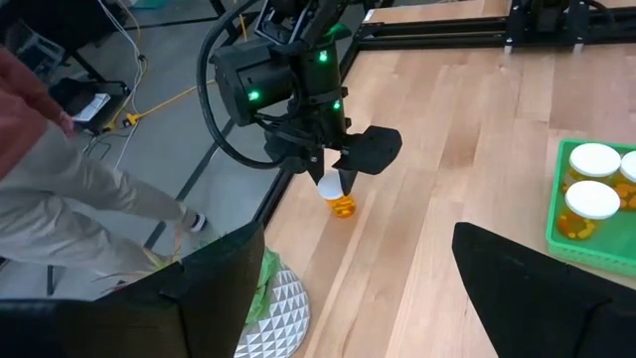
[request] Is the gripper going to be short of the basket at 554,213 even after moving 400 millimetres in the direction it points? Yes or no?
[reply] no
[request] left or right for the basket at 554,213
[reply] right
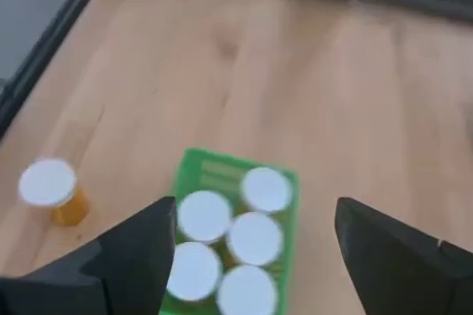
[request] Is the gripper going to be short of the green basket at 204,172 even after moving 100 millimetres in the direction it points? Yes or no?
[reply] yes
[request] left or right for the green basket at 204,172
[reply] left
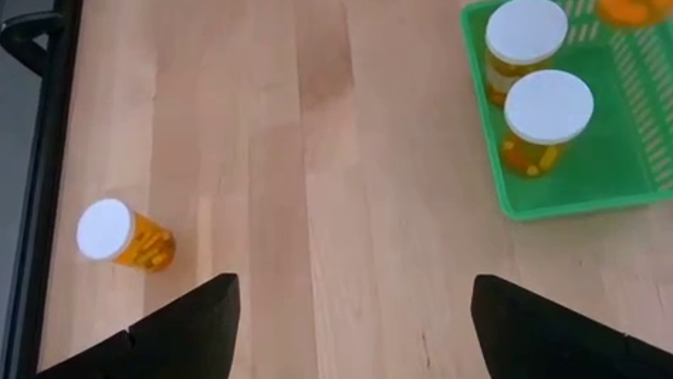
[request] Is the gripper going to be short of the green basket at 636,169 even after moving 300 millimetres in the direction it points? Yes or no?
[reply] no
[request] left or right for the green basket at 636,169
[reply] right
